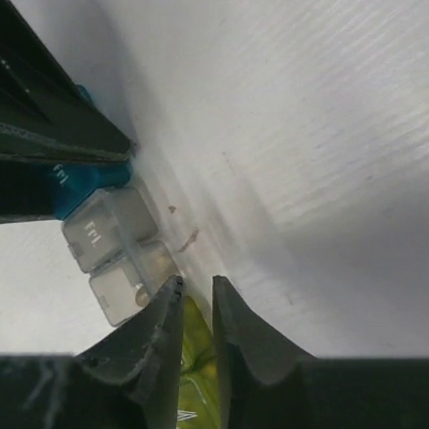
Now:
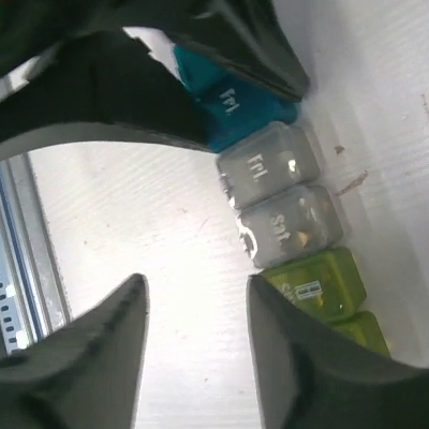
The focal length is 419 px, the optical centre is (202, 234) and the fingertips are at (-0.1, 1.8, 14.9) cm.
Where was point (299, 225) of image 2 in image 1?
[139, 283]
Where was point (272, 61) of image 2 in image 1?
[67, 143]
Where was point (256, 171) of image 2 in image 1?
[93, 236]
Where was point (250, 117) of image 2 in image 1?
[78, 187]
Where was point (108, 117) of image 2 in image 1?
out of view
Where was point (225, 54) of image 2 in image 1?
[6, 151]
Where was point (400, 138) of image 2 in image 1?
[216, 196]
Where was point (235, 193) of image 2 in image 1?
[83, 258]
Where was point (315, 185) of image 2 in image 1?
[152, 242]
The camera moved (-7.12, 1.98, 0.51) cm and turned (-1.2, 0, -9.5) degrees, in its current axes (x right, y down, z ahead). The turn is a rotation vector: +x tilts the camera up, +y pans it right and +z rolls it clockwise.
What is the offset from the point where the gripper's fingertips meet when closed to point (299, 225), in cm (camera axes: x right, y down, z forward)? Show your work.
In image 1: (139, 283)
Lens distortion: small
With the camera's turn undone = (139, 283) rotated by (1.2, 0, 9.5) degrees = (133, 263)
Disparity in x = 133 - 299 = -166 px
Pixels from centre = 133 - 202 = -69 px
Depth = (focal length · move right - pixels from centre · move ahead) / disparity = (419 · (-7.12) - (-69) · 0.51) / (-166) = (-2983.28 - (-35.19)) / (-166) = -2948.09 / (-166) = 17.8 cm
Right of the camera = (x - centre x) · depth / focal length = (299 - 202) · 17.8 / 419 = 4.1 cm
Down from the camera = (y - centre y) · depth / focal length = (225 - 234) · 17.8 / 419 = -0.4 cm
Offset = (right, down, depth) - fingertips = (4.1, -0.4, 17.8) - (-0.1, 1.8, 14.9) = (4.2, -2.2, 2.9) cm
Between the fingers? no
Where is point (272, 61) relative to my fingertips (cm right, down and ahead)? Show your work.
In image 1: (67, 143)
Lens distortion: small
With the camera's turn undone = (67, 143) rotated by (1.2, 0, 9.5) degrees = (84, 113)
Disparity in x = 84 - 272 = -188 px
Pixels from centre = 84 - 202 = -118 px
Depth = (focal length · move right - pixels from centre · move ahead) / disparity = (419 · (-7.12) - (-118) · 0.51) / (-188) = (-2983.28 - (-60.18)) / (-188) = -2923.1 / (-188) = 15.5 cm
Right of the camera = (x - centre x) · depth / focal length = (272 - 202) · 15.5 / 419 = 2.6 cm
Down from the camera = (y - centre y) · depth / focal length = (61 - 234) · 15.5 / 419 = -6.4 cm
Offset = (right, down, depth) - fingertips = (2.6, -6.4, 15.5) - (-0.1, 1.8, 14.9) = (2.7, -8.2, 0.6) cm
Between the fingers? no
